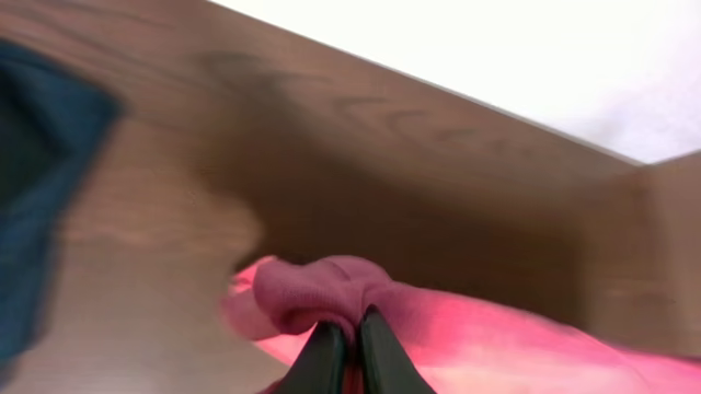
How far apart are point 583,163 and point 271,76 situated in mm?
720

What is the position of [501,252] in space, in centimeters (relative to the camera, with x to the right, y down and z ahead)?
(26.0, 9.7, 62.6)

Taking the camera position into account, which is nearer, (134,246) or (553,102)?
(134,246)

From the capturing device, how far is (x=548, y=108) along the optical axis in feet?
2.39

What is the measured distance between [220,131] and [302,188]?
0.429ft

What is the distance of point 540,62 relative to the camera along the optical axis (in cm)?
60.5

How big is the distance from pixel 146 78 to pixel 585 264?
835mm

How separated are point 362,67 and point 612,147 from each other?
68.6 centimetres

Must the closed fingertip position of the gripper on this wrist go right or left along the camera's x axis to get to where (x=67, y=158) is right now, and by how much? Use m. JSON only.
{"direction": "left", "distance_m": 0.268}

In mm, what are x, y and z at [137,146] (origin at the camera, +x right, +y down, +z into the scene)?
(-255, -61, 416)

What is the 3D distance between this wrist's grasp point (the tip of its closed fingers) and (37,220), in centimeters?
35.5

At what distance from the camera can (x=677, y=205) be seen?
2.803 ft

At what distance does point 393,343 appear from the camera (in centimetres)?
7.0

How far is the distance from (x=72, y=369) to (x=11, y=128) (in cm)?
22.9

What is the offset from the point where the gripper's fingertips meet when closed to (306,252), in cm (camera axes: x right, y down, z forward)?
(-6.2, 3.9, 37.7)

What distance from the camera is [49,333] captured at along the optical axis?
33.9cm

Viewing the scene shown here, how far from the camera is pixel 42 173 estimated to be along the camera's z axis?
31.3 cm

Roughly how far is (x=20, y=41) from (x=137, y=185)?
0.664 feet

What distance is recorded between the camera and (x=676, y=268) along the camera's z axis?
0.84 metres

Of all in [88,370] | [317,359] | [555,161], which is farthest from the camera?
[555,161]

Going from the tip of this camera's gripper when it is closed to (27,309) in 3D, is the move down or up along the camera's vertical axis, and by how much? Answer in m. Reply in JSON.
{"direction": "down", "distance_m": 0.067}

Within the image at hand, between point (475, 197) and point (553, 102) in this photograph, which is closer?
point (475, 197)

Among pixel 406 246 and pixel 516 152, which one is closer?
pixel 406 246

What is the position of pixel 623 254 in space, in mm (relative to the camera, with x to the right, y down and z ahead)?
(606, 128, 790)

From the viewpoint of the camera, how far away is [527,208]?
2.256 feet

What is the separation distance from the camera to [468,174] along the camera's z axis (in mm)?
641

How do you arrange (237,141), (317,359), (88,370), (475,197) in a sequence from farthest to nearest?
(475,197) → (237,141) → (88,370) → (317,359)
